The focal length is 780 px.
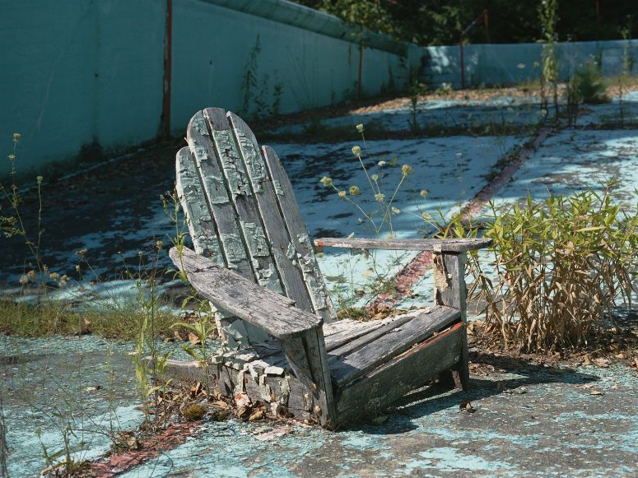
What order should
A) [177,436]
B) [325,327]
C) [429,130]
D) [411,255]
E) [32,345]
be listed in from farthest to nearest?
[429,130]
[411,255]
[32,345]
[325,327]
[177,436]

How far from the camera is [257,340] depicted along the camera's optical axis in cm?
305

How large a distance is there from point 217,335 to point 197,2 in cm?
624

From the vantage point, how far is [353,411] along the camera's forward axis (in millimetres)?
2562

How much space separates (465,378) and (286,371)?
789 millimetres

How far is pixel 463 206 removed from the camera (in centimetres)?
558

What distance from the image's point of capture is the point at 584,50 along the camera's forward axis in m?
16.6

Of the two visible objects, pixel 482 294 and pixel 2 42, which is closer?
pixel 482 294

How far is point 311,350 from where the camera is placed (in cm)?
237

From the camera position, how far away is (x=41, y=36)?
6827 millimetres

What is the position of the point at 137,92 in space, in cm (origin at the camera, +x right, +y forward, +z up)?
(-192, 820, 155)

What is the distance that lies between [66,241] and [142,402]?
2793 mm

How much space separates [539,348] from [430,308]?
0.63 metres

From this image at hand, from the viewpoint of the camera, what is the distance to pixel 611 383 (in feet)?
9.85

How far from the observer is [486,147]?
7.30 m

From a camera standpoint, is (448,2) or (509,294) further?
(448,2)

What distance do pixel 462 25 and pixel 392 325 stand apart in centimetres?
1987

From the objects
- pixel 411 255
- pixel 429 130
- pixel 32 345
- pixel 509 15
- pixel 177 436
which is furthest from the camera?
pixel 509 15

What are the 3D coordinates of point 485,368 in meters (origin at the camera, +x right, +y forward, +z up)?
(0.70, 3.26, -0.54)

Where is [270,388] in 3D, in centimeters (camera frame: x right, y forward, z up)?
(-17, 266, -51)

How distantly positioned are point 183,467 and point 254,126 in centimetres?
791

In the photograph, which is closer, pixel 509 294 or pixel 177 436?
pixel 177 436

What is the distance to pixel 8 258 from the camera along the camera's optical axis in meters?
5.11
